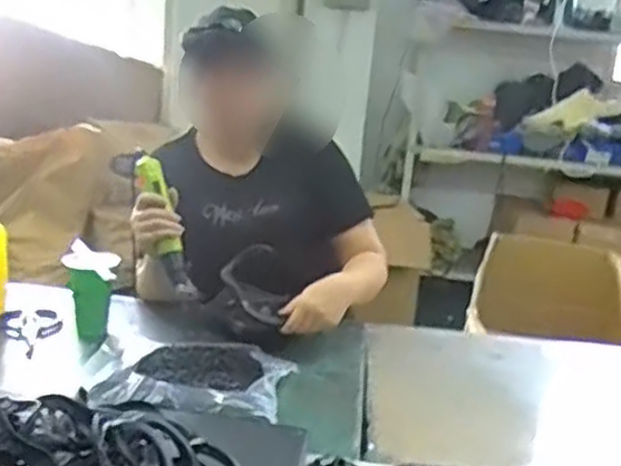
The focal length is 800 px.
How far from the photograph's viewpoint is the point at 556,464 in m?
1.32

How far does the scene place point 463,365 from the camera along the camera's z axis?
58.25 inches

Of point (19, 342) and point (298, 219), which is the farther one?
point (298, 219)

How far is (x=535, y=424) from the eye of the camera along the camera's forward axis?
4.551 ft

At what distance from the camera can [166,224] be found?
1340 mm

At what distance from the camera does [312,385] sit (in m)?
1.23

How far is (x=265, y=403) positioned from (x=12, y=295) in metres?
0.58

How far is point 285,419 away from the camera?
1113mm

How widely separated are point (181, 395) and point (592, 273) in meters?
1.52

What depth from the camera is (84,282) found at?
52.70 inches

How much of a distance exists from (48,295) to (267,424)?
24.11 inches

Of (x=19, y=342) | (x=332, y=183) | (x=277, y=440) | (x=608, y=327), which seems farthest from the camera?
(x=608, y=327)

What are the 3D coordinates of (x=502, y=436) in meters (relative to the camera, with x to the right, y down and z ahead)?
(0.335, 0.355, 1.390)

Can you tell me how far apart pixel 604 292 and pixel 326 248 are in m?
1.11

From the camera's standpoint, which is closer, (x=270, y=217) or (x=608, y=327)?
(x=270, y=217)

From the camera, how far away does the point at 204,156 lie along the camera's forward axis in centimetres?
153.4

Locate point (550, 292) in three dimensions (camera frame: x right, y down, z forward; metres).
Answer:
(0.693, 0.173, 2.316)

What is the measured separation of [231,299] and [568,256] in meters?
1.21

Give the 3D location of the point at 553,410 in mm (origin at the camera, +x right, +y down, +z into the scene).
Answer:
(423, 309, 1387)

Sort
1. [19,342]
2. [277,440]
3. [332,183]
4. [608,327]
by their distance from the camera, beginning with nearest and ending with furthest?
1. [277,440]
2. [19,342]
3. [332,183]
4. [608,327]

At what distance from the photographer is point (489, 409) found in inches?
56.05

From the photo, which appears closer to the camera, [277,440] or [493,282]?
[277,440]

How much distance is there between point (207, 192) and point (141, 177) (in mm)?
205
